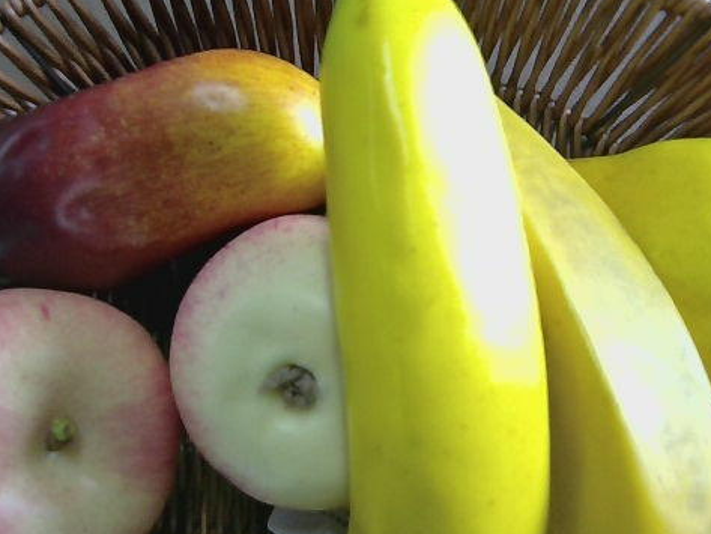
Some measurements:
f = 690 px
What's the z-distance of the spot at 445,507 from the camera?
12.5 centimetres
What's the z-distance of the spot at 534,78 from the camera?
23.1 centimetres
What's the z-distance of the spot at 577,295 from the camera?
13.7 centimetres
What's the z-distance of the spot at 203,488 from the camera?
23.5 centimetres
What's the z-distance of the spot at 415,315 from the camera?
12.3 centimetres
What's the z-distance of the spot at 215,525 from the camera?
23.5 centimetres
